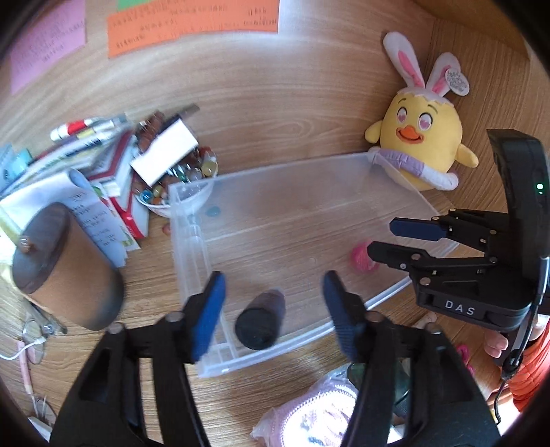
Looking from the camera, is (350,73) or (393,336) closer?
(393,336)

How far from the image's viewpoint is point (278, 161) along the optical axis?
13.30 inches

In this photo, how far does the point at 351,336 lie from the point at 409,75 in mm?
388

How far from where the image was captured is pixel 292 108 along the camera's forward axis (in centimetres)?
27.8

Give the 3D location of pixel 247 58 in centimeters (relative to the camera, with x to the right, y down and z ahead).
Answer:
(-3.4, -20.2, 20.3)

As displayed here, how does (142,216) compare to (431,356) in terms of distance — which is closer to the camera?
(431,356)

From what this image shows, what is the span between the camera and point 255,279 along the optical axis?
0.21m

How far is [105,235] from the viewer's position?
0.18 m

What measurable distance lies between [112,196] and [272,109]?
9.12 inches

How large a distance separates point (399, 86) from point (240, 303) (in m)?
0.44

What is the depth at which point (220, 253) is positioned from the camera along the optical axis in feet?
0.73

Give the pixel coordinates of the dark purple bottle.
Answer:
[262, 319]

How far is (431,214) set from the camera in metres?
0.19

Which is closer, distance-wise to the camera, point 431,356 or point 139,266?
point 431,356

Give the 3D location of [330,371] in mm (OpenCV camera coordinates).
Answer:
(49, 133, 150)

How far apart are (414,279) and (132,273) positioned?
10.53 inches

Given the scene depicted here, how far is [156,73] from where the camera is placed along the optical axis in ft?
0.57

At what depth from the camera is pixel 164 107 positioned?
8.28 inches
